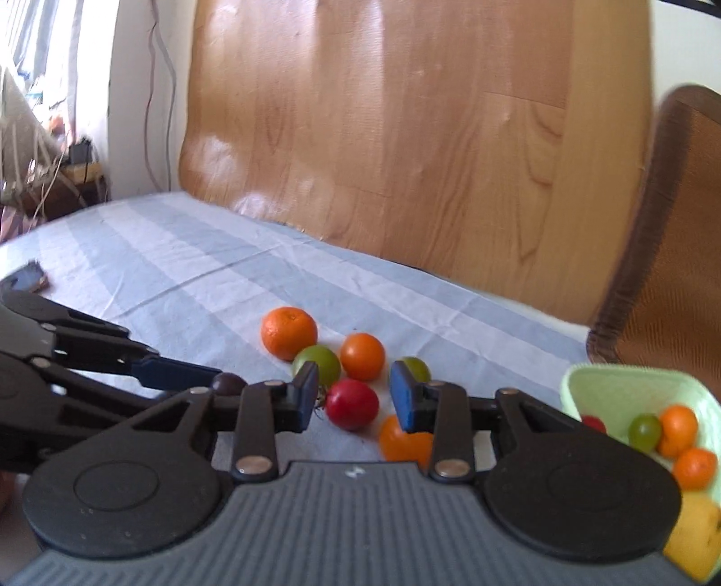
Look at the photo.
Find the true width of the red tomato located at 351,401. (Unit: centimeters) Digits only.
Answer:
2.9
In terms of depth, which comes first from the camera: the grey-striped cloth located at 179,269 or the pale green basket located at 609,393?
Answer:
pale green basket
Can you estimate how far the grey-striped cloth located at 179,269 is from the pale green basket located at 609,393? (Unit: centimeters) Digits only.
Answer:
38.9
